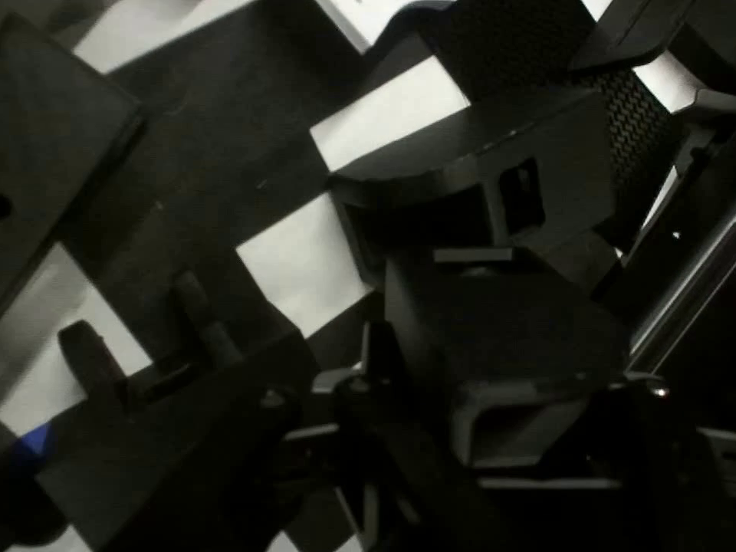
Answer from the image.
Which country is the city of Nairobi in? Kenya
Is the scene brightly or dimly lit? Dimly lit
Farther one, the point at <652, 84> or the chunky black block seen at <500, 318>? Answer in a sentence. Between the point at <652, 84> and the chunky black block seen at <500, 318>, the object deeper in the scene is the point at <652, 84>.
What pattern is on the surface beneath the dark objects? Black and white checks
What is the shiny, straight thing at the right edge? It looks like a metal rod or rail.
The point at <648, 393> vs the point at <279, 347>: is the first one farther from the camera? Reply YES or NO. NO
